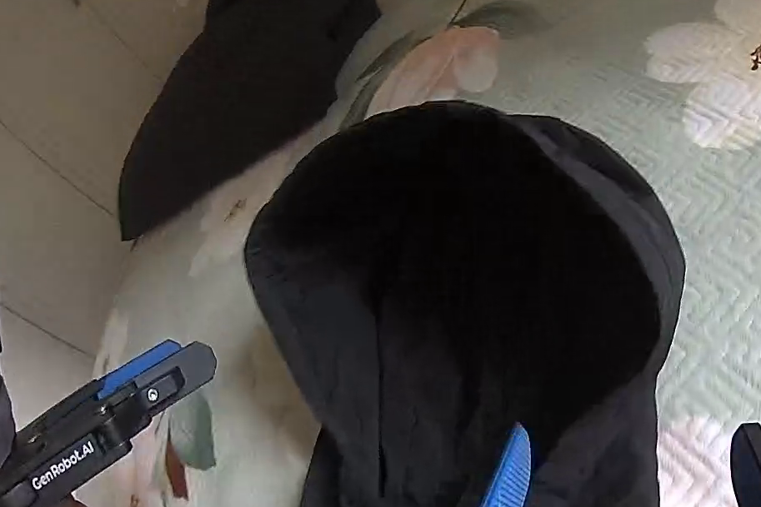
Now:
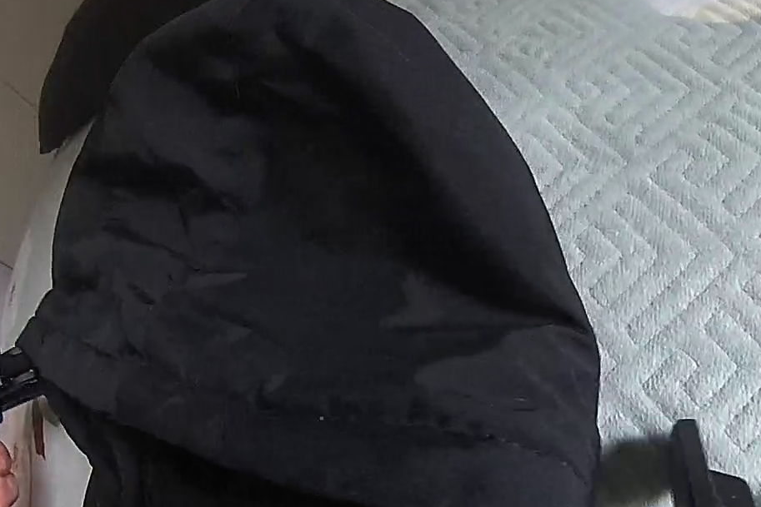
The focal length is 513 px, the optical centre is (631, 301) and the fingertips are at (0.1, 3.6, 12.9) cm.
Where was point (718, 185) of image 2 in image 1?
[747, 252]
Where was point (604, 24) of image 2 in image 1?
[667, 156]
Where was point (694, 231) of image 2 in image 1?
[737, 278]
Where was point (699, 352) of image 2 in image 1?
[748, 340]
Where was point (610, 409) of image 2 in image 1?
[706, 373]
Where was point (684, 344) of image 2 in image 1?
[740, 336]
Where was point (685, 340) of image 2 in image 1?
[740, 334]
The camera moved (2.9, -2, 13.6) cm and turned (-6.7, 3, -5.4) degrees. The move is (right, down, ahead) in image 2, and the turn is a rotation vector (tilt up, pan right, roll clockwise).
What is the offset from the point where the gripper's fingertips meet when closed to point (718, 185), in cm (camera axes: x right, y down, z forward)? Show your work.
In image 1: (747, 252)
Lens distortion: too large to triangulate
Estimated depth ≈ 16.0 cm
Right of the camera = (x − centre x) × depth / focal length = (718 − 631) × 16.0 / 513 = 2.7 cm
Down from the camera = (y − centre y) × depth / focal length = (185 − 301) × 16.0 / 513 = -3.6 cm
Offset = (right, down, depth) − fingertips = (2.7, -3.6, 16.0) − (0.1, 3.6, 12.9) = (2.6, -7.2, 3.1) cm
If I closed now, would that point be between the fingertips? no
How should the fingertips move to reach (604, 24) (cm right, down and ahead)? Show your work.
In image 1: (667, 156)
Lens distortion: too large to triangulate
Estimated depth ≈ 19.7 cm
Right of the camera ≈ -1.1 cm
Down from the camera ≈ -11.9 cm
Offset = (right, down, depth) − fingertips = (-1.1, -11.9, 19.7) − (0.1, 3.6, 12.9) = (-1.2, -15.5, 6.8) cm
If I closed now, would that point be between the fingertips? no
